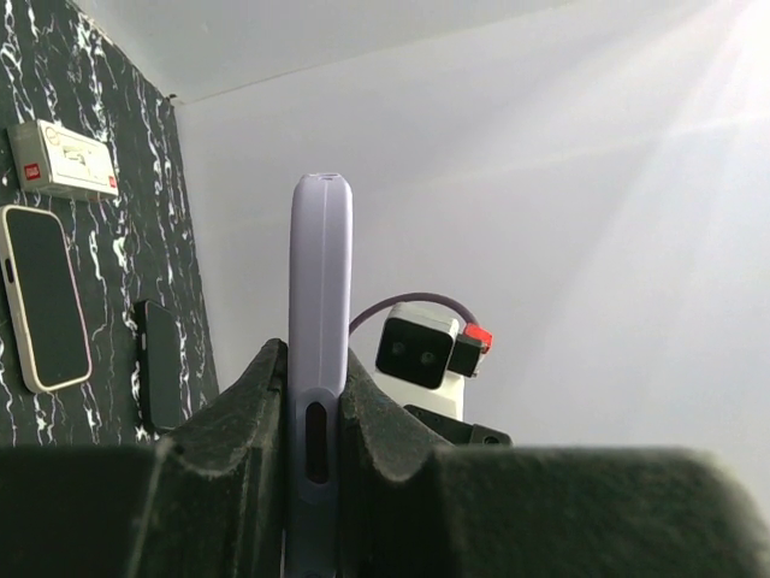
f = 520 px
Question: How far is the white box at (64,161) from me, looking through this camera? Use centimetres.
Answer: It's about 45.6 centimetres away.

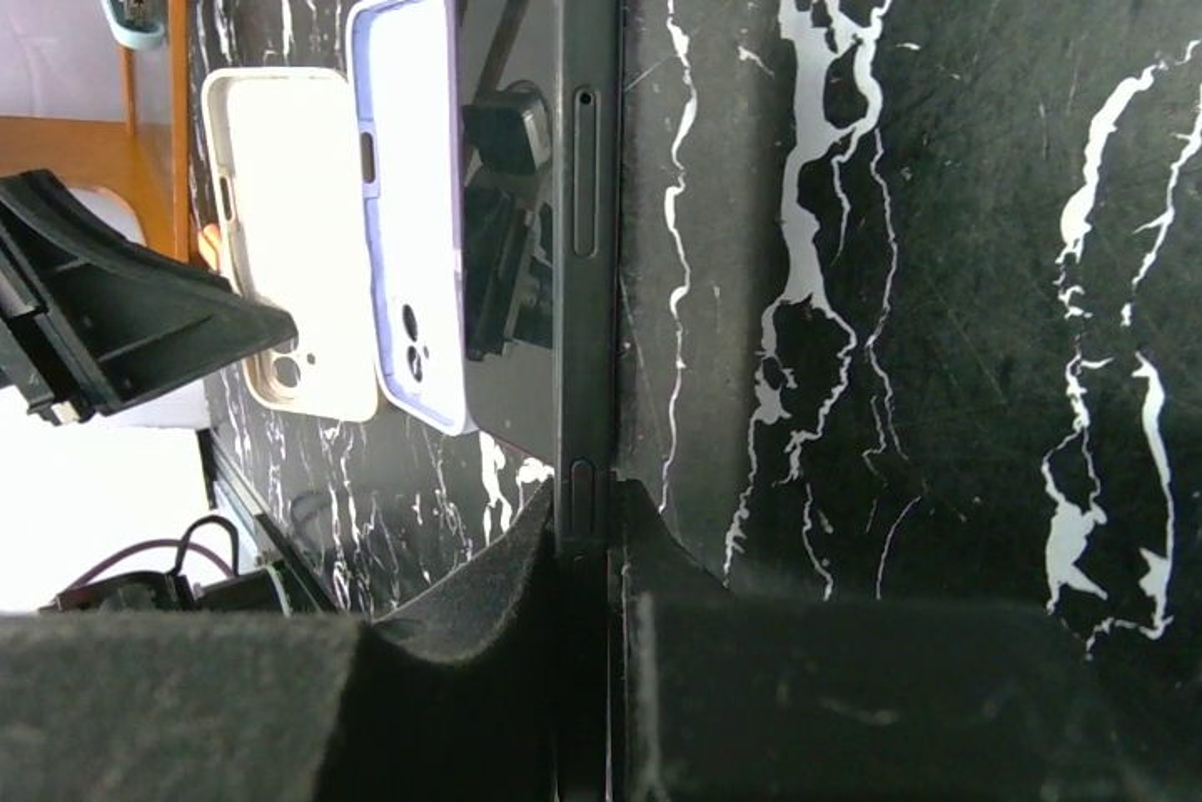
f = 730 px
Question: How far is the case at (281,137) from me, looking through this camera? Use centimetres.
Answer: It's about 31.2 centimetres away.

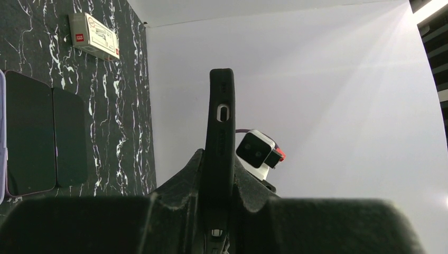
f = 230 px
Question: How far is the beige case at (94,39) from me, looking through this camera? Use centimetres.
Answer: It's about 40.4 centimetres away.

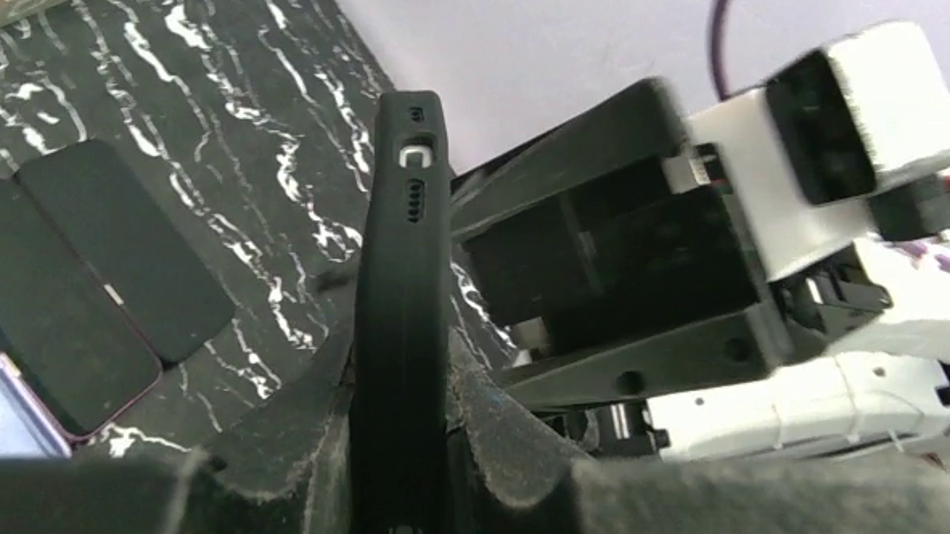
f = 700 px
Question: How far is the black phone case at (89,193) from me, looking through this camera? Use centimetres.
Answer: It's about 42.5 centimetres away.

